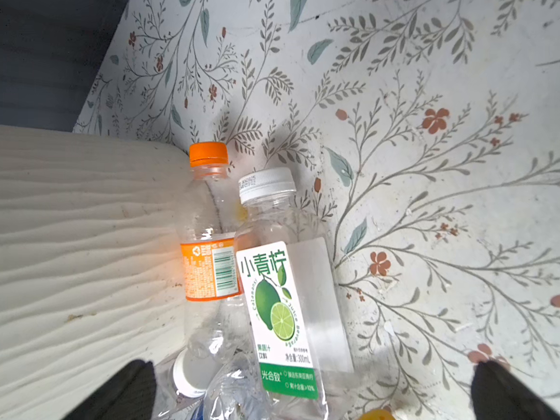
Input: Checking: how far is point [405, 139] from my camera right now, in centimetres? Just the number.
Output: 18.9
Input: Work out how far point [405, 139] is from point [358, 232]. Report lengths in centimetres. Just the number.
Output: 6.6
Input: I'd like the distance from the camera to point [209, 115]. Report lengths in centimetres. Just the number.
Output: 32.4
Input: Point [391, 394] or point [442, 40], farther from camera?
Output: point [391, 394]
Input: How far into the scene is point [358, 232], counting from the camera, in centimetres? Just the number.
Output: 21.9
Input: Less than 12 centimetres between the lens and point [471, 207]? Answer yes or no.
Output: no
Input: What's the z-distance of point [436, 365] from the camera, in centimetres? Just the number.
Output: 19.1
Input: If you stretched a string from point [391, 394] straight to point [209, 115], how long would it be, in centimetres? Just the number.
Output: 26.8
